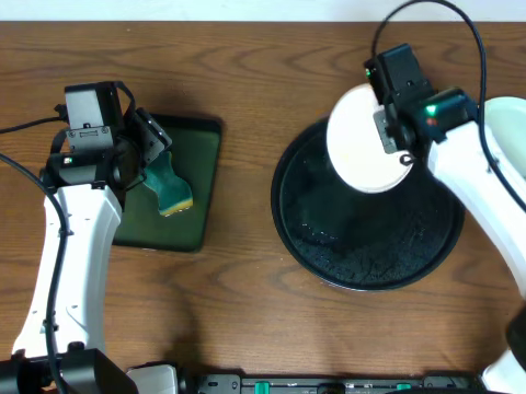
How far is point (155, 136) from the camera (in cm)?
70.2
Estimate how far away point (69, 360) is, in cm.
39.9
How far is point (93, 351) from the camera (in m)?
0.402
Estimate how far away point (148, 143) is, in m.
0.704
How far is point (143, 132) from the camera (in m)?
0.700
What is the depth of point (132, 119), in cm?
69.4
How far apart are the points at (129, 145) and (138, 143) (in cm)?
3.5
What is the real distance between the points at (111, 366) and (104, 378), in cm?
1.8
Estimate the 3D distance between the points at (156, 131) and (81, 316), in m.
0.352
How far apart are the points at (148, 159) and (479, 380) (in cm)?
55.7
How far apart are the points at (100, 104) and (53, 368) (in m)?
0.294
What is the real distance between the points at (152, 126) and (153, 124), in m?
0.004
